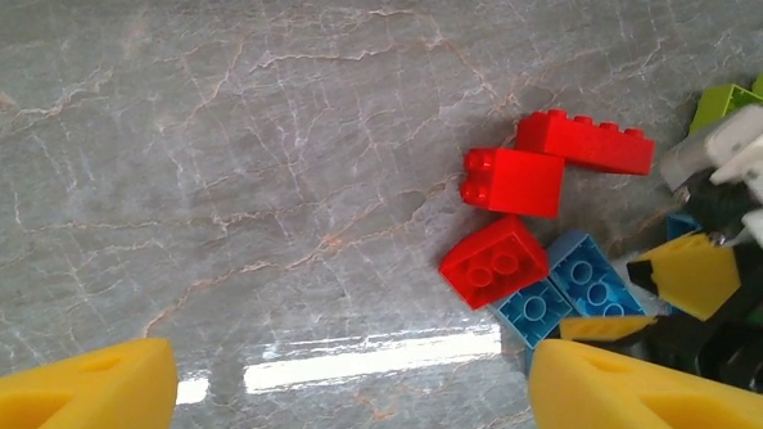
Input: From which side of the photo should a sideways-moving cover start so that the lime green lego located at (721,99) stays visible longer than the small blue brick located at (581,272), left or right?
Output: Left.
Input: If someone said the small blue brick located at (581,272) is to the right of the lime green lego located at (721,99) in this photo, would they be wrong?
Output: Yes.
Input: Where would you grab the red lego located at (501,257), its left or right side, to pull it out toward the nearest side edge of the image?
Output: Right.
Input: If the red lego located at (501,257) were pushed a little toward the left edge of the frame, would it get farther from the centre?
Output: No.
